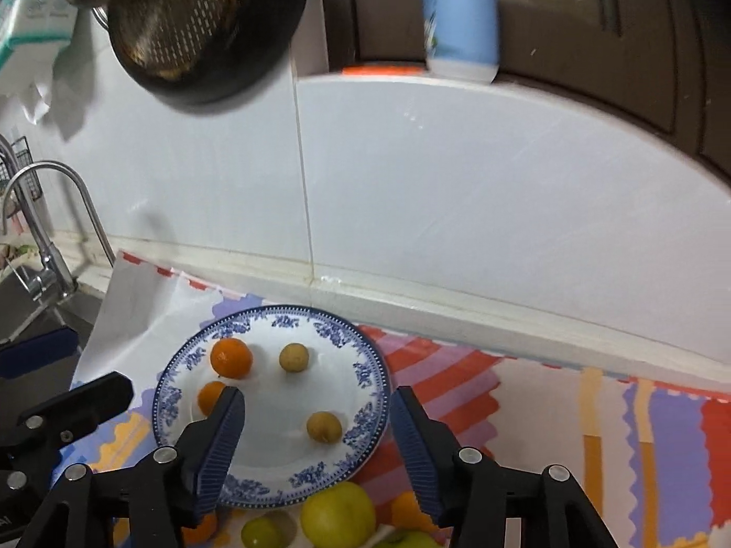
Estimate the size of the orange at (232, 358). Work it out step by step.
Actual size ≈ 3.9 cm
Edges: (211, 354), (252, 362)
Apparent size = √((252 - 211)² + (362 - 354)²) = 42 px
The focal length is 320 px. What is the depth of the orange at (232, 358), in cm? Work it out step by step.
Distance = focal length · actual size / apparent size = 320 · 3.9 / 42 = 29.7 cm
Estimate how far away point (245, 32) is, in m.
0.169
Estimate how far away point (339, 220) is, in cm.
28.9
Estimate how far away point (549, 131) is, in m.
0.160
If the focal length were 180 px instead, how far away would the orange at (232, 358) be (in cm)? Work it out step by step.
Distance = focal length · actual size / apparent size = 180 · 3.9 / 42 = 16.7 cm
